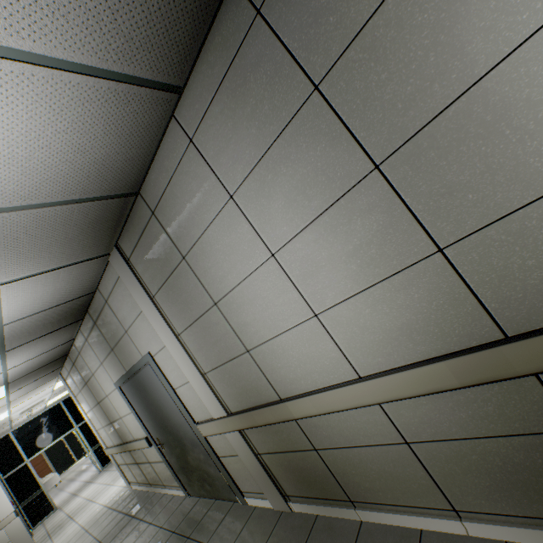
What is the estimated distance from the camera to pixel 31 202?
177cm

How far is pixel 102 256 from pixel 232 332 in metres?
1.78

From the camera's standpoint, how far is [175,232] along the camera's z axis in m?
2.31

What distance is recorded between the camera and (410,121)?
1157 millimetres

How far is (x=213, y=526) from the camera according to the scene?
330cm

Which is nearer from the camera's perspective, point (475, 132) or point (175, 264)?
point (475, 132)

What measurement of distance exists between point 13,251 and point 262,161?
202 cm

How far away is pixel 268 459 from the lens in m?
2.70

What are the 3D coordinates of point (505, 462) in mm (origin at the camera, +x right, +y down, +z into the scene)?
(1218, 997, 1415)

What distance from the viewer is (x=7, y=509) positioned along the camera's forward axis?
6.99 metres

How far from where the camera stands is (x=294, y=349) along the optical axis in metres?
1.99

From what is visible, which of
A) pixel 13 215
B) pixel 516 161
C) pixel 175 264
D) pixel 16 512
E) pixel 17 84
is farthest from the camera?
pixel 16 512

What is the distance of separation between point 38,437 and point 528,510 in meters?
14.3

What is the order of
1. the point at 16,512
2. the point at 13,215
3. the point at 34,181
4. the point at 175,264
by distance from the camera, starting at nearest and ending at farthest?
1. the point at 34,181
2. the point at 13,215
3. the point at 175,264
4. the point at 16,512

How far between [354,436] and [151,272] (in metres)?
2.30

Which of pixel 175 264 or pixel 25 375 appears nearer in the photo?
pixel 175 264

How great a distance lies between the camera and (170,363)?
320 centimetres

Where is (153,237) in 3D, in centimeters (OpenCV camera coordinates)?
(-109, -32, 251)

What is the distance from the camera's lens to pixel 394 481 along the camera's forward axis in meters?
1.88

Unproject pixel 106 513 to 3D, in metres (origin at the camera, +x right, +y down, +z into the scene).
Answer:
(-3.70, 5.43, 6.09)

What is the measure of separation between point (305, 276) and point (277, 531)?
2645 millimetres

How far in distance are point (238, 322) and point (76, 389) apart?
6396mm

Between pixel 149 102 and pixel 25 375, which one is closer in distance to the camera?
pixel 149 102
